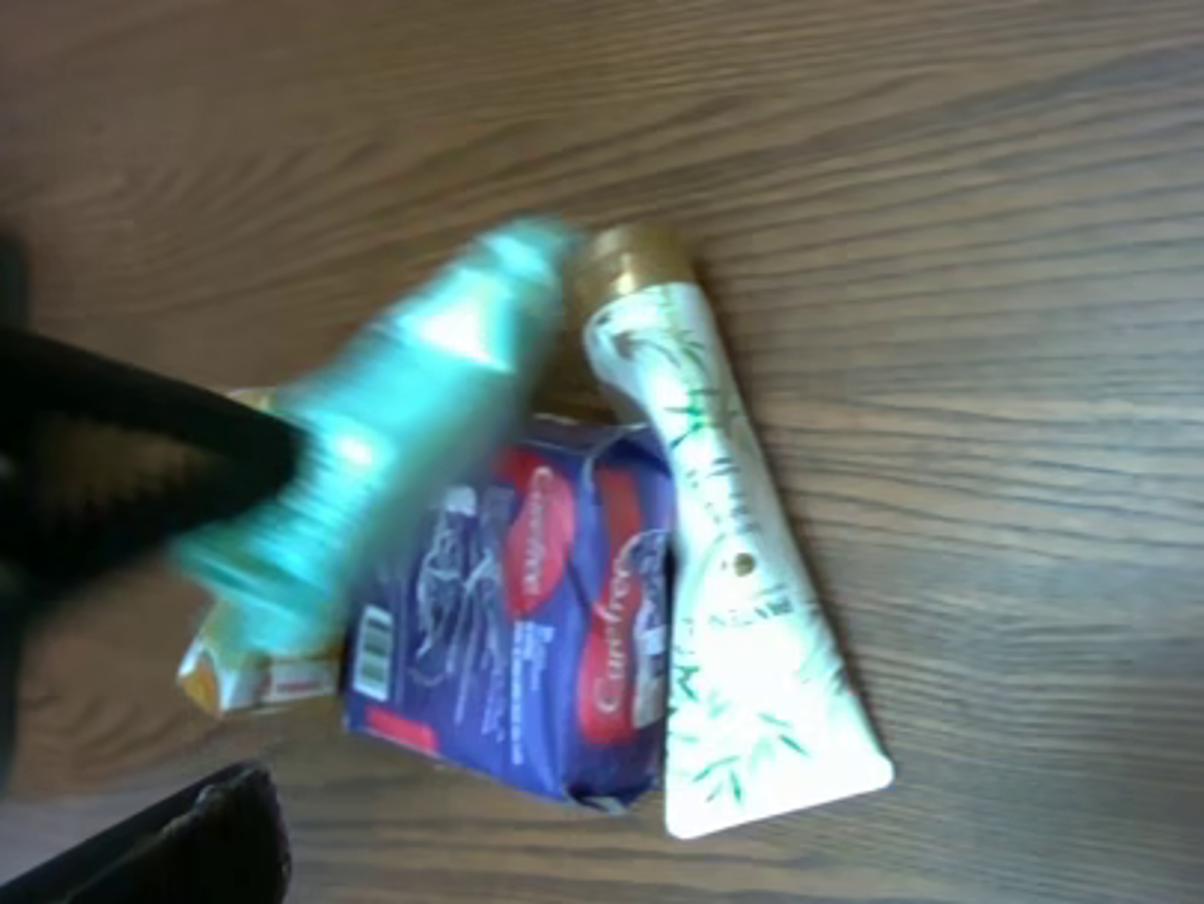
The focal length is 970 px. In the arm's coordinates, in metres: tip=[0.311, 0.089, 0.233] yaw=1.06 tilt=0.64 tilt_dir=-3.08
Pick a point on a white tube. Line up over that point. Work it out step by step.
White tube: at (774, 753)
Spot straight below the gripper: (1022, 640)
Error right in the image ~ -0.077 m
Error up in the image ~ -0.037 m
Image right, in the arm's axes = (cos(yaw), sin(yaw)) = (cos(1.06), sin(1.06)) = (0.489, 0.872)
Image up, in the arm's axes = (-sin(yaw), cos(yaw)) = (-0.872, 0.489)
Move = error right * image right + error up * image up = -0.077 * (0.489, 0.872) + (-0.037) * (-0.872, 0.489) = (-0.005, -0.085) m
Target = tip + move = (0.311, 0.089) + (-0.005, -0.085) = (0.306, 0.004) m
Length of the move = sqrt((-0.005)**2 + (-0.085)**2) = 0.085 m
Lined up before the move (within 0.02 m)? 0.085 >= 0.02, so no
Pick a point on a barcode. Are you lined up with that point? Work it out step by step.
Barcode: at (379, 628)
Spot straight below the gripper: (1022, 640)
Error right in the image ~ -0.222 m
Error up in the image ~ 0.001 m
Image right, in the arm's axes = (cos(yaw), sin(yaw)) = (cos(1.06), sin(1.06)) = (0.489, 0.872)
Image up, in the arm's axes = (-sin(yaw), cos(yaw)) = (-0.872, 0.489)
Move = error right * image right + error up * image up = -0.222 * (0.489, 0.872) + 0.001 * (-0.872, 0.489) = (-0.109, -0.193) m
Target = tip + move = (0.311, 0.089) + (-0.109, -0.193) = (0.202, -0.104) m
Length of the move = sqrt((-0.109)**2 + (-0.193)**2) = 0.222 m
Lined up (within 0.02 m)? 0.222 >= 0.02, so no
